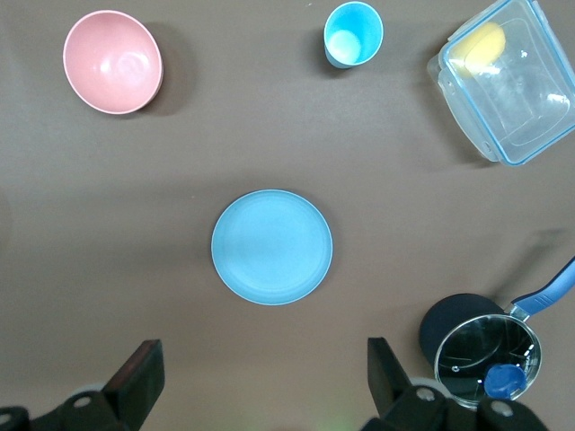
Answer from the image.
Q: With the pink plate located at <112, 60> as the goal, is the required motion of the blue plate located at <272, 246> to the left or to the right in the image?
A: Left.
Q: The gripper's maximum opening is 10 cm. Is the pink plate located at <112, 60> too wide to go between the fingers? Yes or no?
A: Yes.
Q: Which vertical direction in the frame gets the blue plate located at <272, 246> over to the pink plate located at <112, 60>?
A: Up.
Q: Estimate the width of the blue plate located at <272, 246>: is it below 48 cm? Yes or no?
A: Yes.
